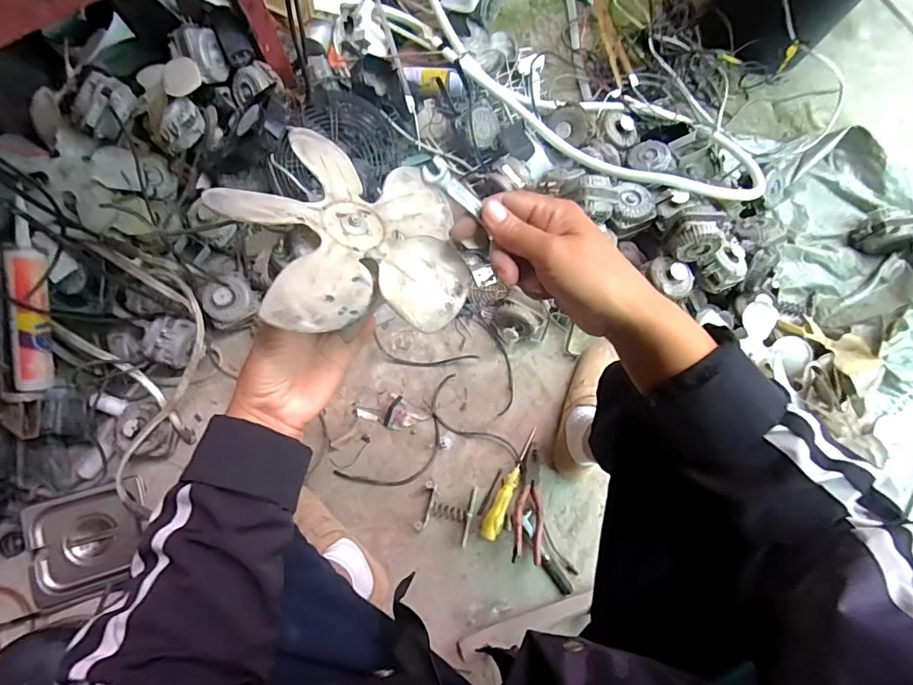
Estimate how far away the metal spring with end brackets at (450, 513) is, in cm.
79.5
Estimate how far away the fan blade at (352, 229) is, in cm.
35.4
